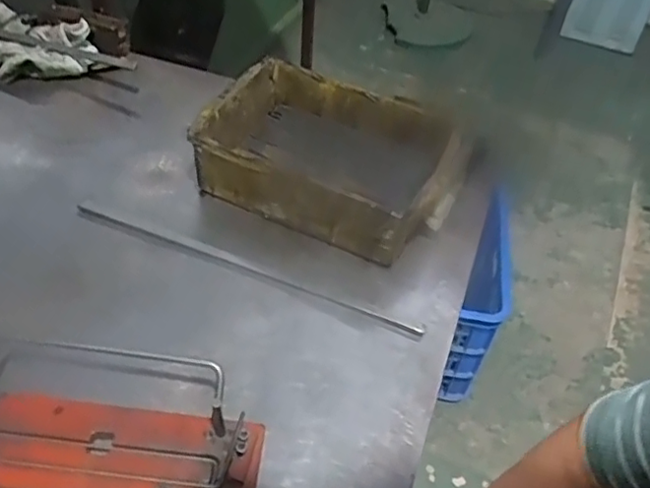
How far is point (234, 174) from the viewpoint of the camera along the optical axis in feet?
1.97

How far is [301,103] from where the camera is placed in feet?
2.37

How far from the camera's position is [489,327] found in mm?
1090

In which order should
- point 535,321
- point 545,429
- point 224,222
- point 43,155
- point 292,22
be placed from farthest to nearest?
point 292,22 → point 535,321 → point 545,429 → point 43,155 → point 224,222

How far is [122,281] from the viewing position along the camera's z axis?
1.807 feet

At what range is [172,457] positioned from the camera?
1.453 ft

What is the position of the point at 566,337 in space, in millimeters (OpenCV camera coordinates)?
(545, 212, 1375)

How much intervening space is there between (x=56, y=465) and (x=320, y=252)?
0.30 metres

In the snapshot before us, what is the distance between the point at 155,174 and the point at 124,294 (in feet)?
0.57

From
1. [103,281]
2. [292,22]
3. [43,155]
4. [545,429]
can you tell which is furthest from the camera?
[292,22]

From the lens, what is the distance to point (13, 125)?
2.337 feet

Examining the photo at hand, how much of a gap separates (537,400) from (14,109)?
1103 millimetres

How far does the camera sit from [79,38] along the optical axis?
2.514ft

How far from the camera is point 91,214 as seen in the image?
604 mm

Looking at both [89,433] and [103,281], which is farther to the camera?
[103,281]

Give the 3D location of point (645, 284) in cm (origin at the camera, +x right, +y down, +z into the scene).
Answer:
(78.1, 10.0, 148.6)

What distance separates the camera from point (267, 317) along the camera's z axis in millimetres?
549

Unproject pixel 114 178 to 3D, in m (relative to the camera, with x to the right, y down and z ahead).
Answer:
(-0.226, -0.070, 0.656)

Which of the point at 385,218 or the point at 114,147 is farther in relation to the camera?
the point at 114,147

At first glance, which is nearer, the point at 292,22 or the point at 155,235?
the point at 155,235

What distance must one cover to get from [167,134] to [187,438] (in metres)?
0.39

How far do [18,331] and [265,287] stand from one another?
210 millimetres

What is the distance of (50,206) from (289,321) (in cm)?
26.9
